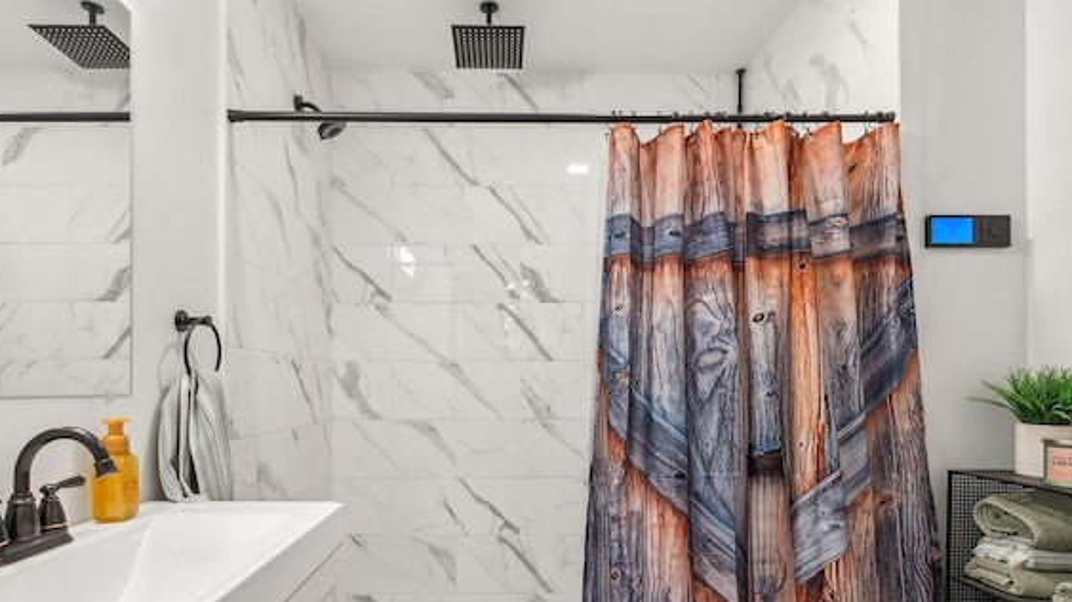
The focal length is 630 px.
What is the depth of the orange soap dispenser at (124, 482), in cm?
128.6
